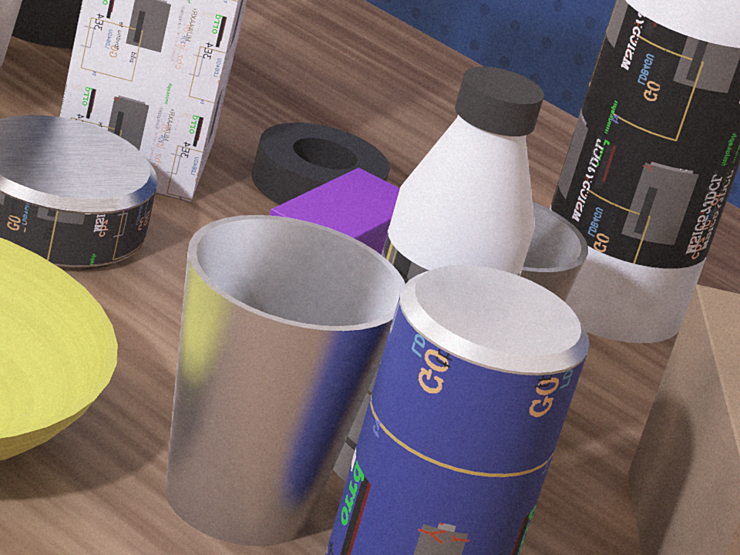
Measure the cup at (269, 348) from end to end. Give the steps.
True size ≈ 12.0 cm
Opposite edges: (210, 536), (310, 222)
Size in the image = √((310 - 210)² + (536 - 222)²) = 330 px
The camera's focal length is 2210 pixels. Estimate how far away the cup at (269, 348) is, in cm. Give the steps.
Distance = focal length × true size / size in the image = 2210 × 12.0 / 330 = 80.4 cm
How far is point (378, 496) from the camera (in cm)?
75.1
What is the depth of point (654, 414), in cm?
88.6
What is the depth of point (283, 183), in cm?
104.3
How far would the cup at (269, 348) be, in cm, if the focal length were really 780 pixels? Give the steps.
Distance = focal length × true size / size in the image = 780 × 12.0 / 330 = 28.4 cm
